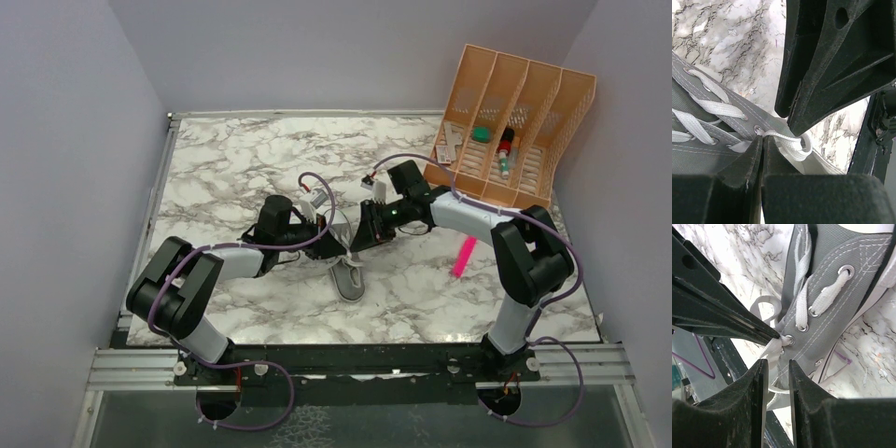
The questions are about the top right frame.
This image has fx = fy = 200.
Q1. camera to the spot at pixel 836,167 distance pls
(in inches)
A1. about 12.6 in

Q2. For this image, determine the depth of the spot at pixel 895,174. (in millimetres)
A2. about 475 mm

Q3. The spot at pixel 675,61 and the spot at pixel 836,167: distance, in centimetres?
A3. about 27.3 cm

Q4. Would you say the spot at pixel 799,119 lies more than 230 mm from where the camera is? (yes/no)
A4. no

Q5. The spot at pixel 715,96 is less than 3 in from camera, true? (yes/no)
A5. no

